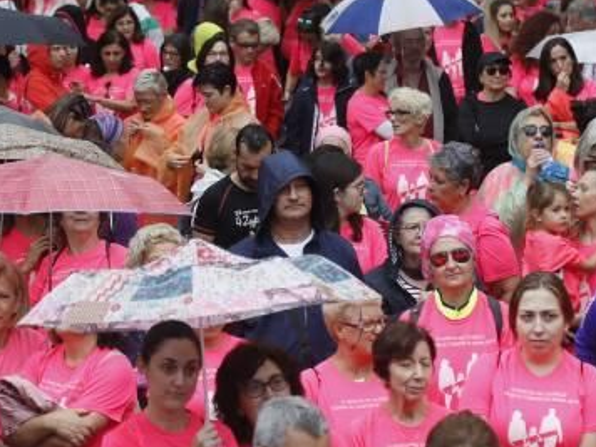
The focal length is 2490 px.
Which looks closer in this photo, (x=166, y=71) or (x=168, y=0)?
(x=166, y=71)

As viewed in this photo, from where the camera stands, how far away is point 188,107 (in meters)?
15.4

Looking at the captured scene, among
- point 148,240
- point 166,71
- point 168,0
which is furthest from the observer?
point 168,0

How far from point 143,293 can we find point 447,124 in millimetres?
6778

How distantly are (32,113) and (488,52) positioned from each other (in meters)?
2.97

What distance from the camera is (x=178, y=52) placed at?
17.0 meters

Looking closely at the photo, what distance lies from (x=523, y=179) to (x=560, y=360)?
360cm

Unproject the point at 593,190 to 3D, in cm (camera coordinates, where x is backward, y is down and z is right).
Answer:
(-1097, -15, 130)

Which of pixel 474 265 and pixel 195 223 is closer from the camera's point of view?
pixel 474 265

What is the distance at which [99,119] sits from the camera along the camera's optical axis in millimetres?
14314

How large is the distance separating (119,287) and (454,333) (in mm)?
1457

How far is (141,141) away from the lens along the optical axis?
14.4 m

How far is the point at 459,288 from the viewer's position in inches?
368

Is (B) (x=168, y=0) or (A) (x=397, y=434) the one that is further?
(B) (x=168, y=0)

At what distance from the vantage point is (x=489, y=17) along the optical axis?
1753 cm

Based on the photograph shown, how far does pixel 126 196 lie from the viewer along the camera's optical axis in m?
10.7

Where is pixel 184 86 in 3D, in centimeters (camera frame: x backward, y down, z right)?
(-1564, -86, -71)

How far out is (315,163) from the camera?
441 inches

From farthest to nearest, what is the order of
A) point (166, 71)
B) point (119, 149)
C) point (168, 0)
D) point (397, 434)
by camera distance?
point (168, 0) > point (166, 71) > point (119, 149) > point (397, 434)

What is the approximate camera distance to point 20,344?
9.11 meters

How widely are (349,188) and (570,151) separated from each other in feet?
7.89

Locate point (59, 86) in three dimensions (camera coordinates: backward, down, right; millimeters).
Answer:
(-16861, -931, -1619)

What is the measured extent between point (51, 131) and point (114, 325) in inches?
185
